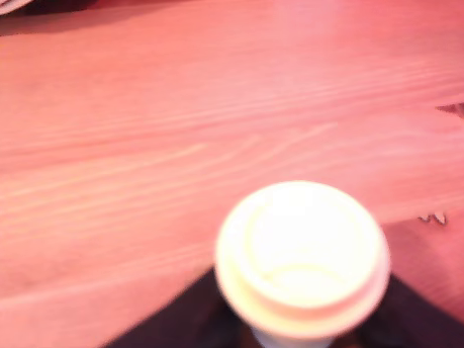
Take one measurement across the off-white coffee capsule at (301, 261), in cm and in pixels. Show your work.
Physical span ≈ 3.4 cm
Endpoints: (237, 313), (366, 210)
Apparent span = sqrt((366 - 237)^2 + (313 - 210)^2) = 165 px
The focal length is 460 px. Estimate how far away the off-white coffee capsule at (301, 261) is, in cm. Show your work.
Depth = focal length * physical span / apparent span = 460 * 3.4 / 165 = 9.5 cm
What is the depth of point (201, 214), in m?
0.152
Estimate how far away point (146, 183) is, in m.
0.159
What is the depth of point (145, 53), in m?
0.203
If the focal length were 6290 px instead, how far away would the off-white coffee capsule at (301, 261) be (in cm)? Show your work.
Depth = focal length * physical span / apparent span = 6290 * 3.4 / 165 = 129.6 cm
